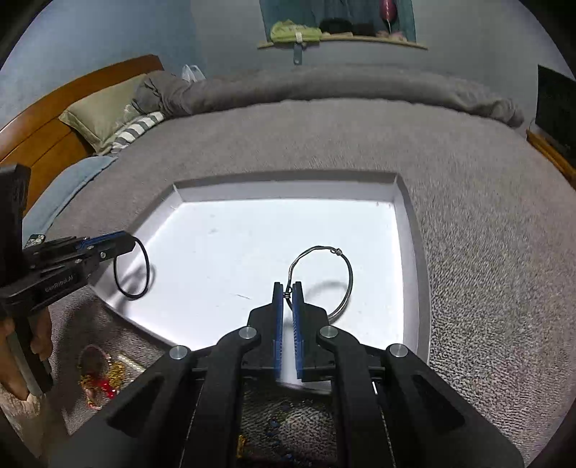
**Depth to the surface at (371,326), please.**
Roughly 0.130 metres.

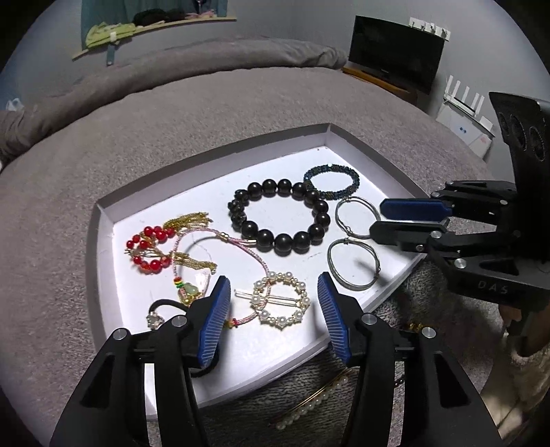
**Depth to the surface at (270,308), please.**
Roughly 0.139 metres.

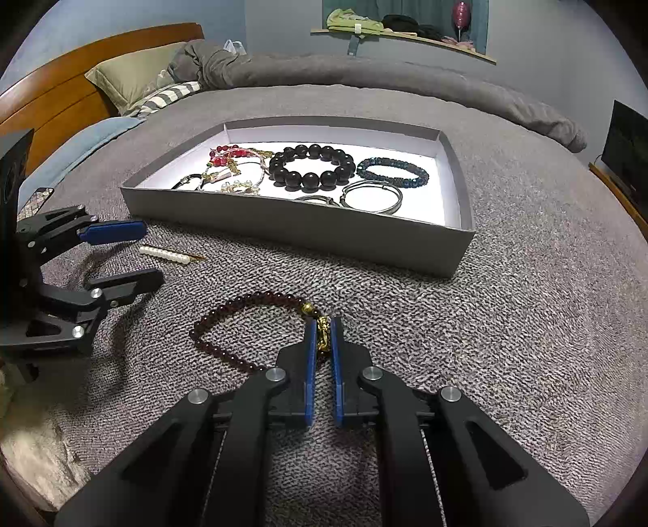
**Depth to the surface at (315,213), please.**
Roughly 0.126 metres.

